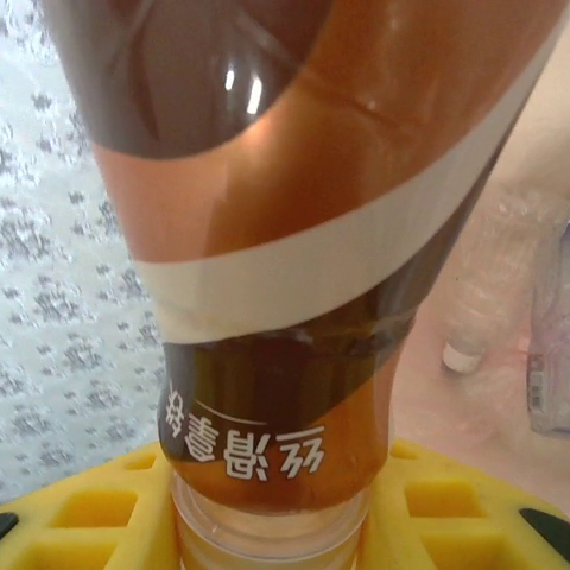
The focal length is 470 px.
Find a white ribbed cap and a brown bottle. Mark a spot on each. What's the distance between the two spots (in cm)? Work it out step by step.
White ribbed cap: at (462, 362), depth ≈ 40.3 cm
Brown bottle: at (296, 151), depth ≈ 4.6 cm
Gap across the image ≈ 19.0 cm
Depth gap = 40.3 - 4.6 = 35.7 cm
Distance = sqrt(gap across the image^2 + depth gap^2) = sqrt(19.0^2 + 35.7^2) = 40.4 cm
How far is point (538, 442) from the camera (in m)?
0.348
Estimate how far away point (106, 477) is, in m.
0.074
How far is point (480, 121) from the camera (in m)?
0.049
